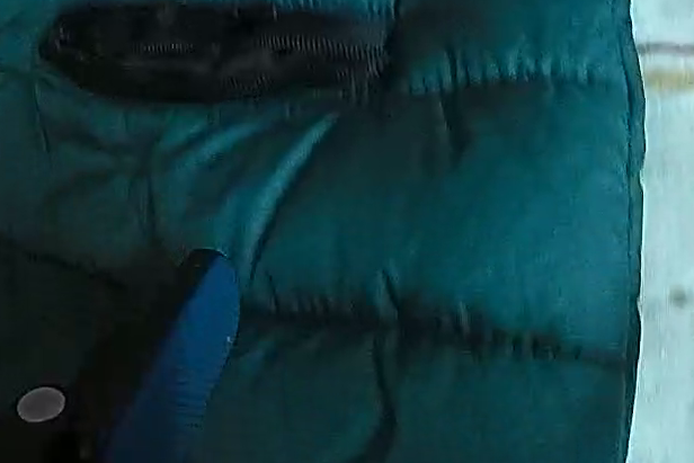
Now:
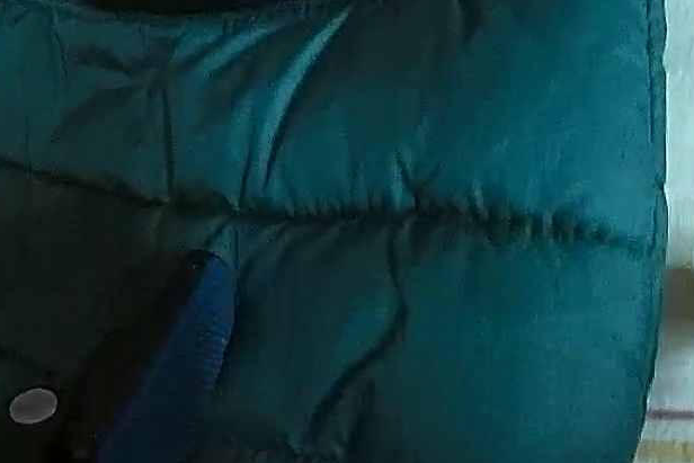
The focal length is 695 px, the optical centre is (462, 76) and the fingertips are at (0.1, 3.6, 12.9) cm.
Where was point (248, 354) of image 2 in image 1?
[236, 445]
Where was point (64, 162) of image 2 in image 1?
[46, 239]
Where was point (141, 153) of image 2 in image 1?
[124, 238]
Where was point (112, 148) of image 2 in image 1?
[95, 229]
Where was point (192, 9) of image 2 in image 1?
[176, 97]
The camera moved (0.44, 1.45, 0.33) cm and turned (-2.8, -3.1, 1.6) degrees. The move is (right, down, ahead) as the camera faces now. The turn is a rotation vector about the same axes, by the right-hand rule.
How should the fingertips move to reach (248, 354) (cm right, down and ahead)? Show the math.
Match in image 1: (236, 445)
Lens distortion: too large to triangulate
Depth by eye ≈ 11.0 cm
Right of the camera ≈ -3.7 cm
Down from the camera ≈ 4.8 cm
Offset = (right, down, depth) − fingertips = (-3.7, 4.8, 11.0) − (0.1, 3.6, 12.9) = (-3.8, 1.2, -1.9) cm
Is that point where the fingertips would close? maybe
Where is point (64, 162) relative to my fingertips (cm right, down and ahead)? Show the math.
Match in image 1: (46, 239)
Lens distortion: too large to triangulate
Depth by eye ≈ 14.4 cm
Right of the camera ≈ -9.4 cm
Down from the camera ≈ 2.0 cm
Offset = (right, down, depth) − fingertips = (-9.4, 2.0, 14.4) − (0.1, 3.6, 12.9) = (-9.5, -1.6, 1.5) cm
Is that point where the fingertips would close? no
